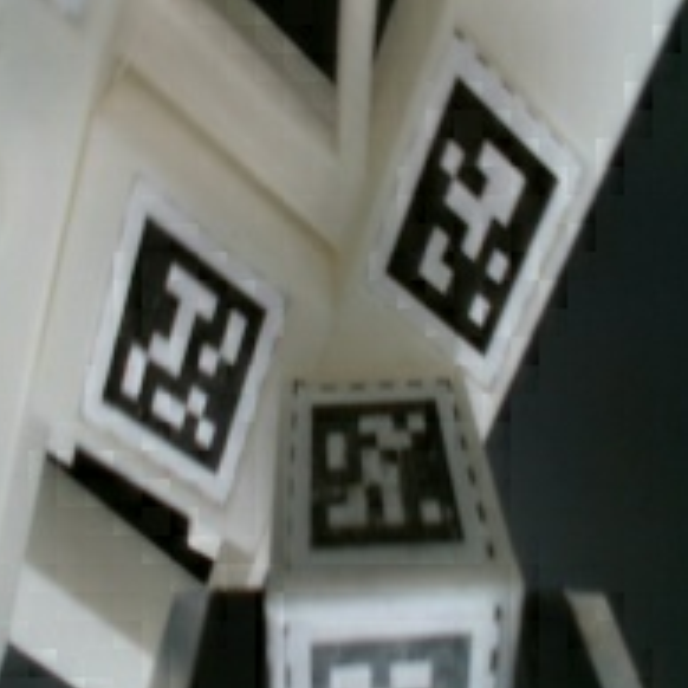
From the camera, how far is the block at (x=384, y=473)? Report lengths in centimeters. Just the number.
7.5
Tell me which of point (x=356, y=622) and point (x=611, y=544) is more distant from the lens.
point (x=611, y=544)
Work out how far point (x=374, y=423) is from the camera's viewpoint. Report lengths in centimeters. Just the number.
8.0
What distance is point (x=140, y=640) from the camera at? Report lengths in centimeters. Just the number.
20.2
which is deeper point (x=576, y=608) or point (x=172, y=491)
point (x=172, y=491)
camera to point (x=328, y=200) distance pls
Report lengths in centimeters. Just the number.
9.7
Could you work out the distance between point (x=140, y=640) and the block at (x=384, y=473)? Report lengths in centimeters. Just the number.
15.7
